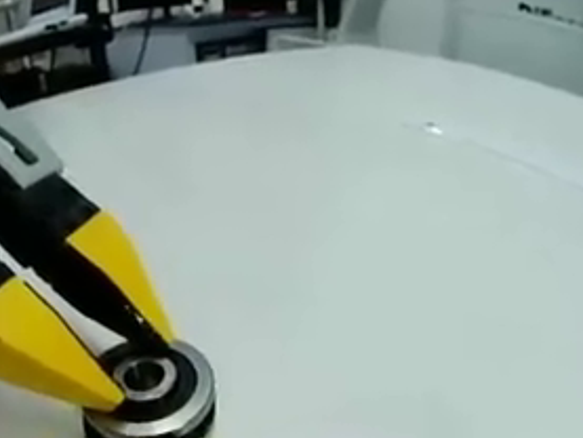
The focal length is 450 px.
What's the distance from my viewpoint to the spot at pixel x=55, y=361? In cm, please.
9.6 cm.
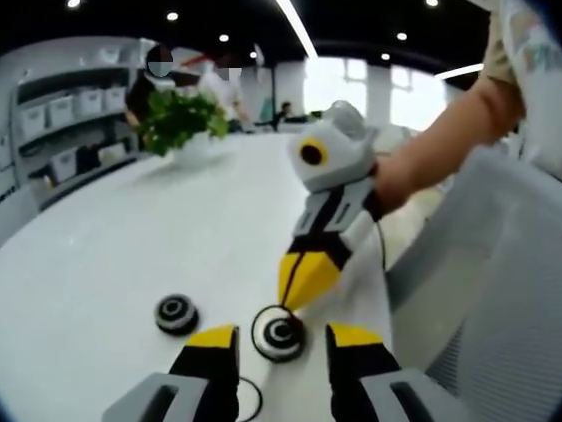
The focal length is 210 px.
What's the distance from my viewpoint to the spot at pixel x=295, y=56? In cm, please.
390.2 cm.
